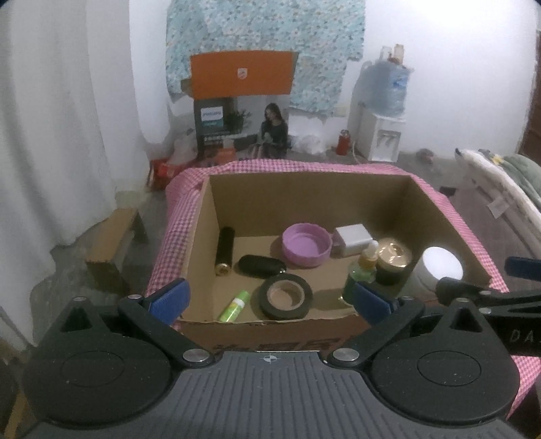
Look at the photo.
[request] How far does the black case @ (260, 266) lie from the point of view of this shot? Report lengths in mm. Answer in a sentence.
[reply] It's 326 mm away.
[request] Compare the depth of the white-lidded jar @ (442, 262) and the purple lid @ (306, 244). Which is farther? Answer in a sentence.
[reply] It's the purple lid.
[request] Estimate the distance from the camera to the spot at pixel (428, 253). Report lengths in mm. Tell me briefly.
[reply] 213 mm from the camera.
[request] From the camera, how far is the green dropper bottle @ (363, 266)? Report lengths in mm. Tell me briefly.
[reply] Close to 253 mm.
